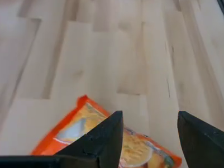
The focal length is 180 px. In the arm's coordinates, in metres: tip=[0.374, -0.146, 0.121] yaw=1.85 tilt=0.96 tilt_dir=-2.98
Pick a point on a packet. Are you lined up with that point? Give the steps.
Packet: at (133, 152)
Going straight down, the gripper lands at: (130, 154)
Offset right in the picture ≈ 0.002 m
Offset up in the picture ≈ 0.003 m
Picture right, in the arm's axes = (cos(yaw), sin(yaw)) = (cos(1.85), sin(1.85)) = (-0.276, 0.961)
Picture up, in the arm's axes = (-sin(yaw), cos(yaw)) = (-0.961, -0.276)
Move = offset right × picture right + offset up × picture up = 0.002 × (-0.276, 0.961) + 0.003 × (-0.961, -0.276) = (-0.003, 0.001) m
Target = tip + move = (0.374, -0.146) + (-0.003, 0.001) = (0.371, -0.145) m
Distance to move = √((-0.003)² + 0.001²) = 0.003 m
Lined up (within 0.02 m)? 0.003 < 0.02, so yes
